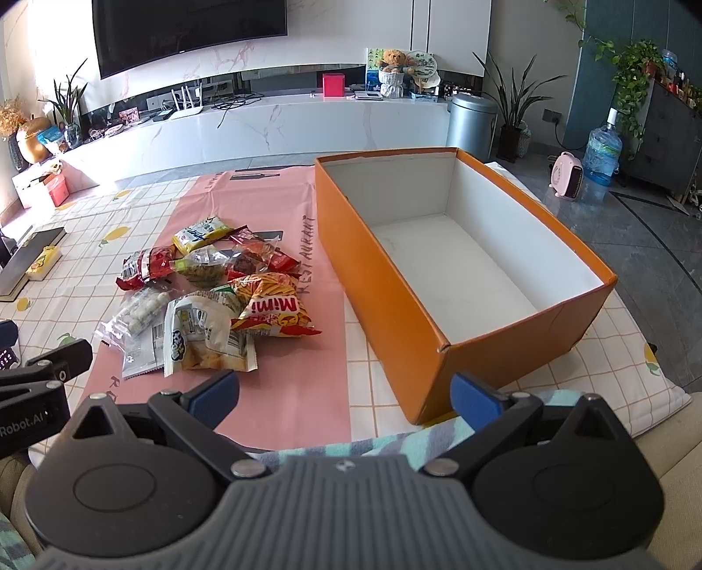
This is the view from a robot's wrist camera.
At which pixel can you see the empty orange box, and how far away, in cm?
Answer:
<394, 297>, 23.5 cm
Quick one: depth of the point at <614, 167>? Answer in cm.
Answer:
159.3 cm
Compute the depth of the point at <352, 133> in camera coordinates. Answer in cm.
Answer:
162.6 cm
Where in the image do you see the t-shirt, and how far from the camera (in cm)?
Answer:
I can't tell, because I don't see any t-shirt.
